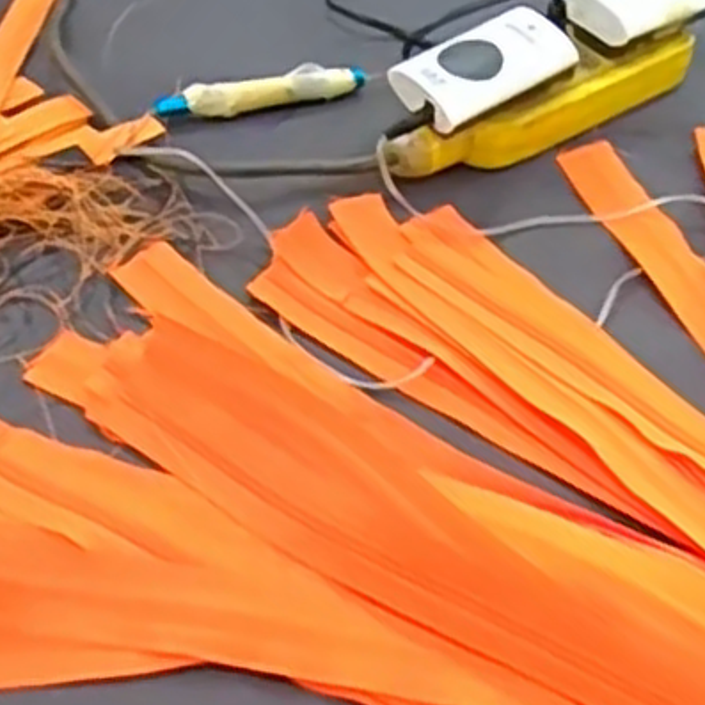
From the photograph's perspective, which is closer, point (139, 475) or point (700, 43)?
point (139, 475)

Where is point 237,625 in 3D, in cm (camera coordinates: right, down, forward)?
(-4.3, 10.2, 42.9)

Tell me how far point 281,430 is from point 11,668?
0.442 feet

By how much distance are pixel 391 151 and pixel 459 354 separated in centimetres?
13.4

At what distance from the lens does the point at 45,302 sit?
534 millimetres

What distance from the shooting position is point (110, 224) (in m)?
0.566

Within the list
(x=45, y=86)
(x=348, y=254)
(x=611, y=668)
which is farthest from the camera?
(x=45, y=86)

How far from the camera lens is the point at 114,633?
42.5cm

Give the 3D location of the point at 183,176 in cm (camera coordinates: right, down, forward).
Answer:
(-9.1, -9.5, 59.7)

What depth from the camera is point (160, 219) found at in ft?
1.889

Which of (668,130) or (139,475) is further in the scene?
(668,130)

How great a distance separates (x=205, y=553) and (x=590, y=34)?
36.1 cm

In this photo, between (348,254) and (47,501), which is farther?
(348,254)

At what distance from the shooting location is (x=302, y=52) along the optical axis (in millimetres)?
683

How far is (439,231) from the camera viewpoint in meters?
0.575

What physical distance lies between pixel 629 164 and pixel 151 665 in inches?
14.73

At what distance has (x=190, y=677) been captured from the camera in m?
0.419

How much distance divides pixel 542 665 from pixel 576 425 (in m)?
0.116

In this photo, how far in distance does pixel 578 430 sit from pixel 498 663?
11.7 centimetres

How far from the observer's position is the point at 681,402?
507 mm

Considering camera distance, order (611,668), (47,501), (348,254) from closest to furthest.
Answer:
(611,668) < (47,501) < (348,254)

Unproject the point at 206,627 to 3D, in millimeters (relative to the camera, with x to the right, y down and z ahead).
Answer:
(-54, 102, 429)

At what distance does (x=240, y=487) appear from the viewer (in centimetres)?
46.6
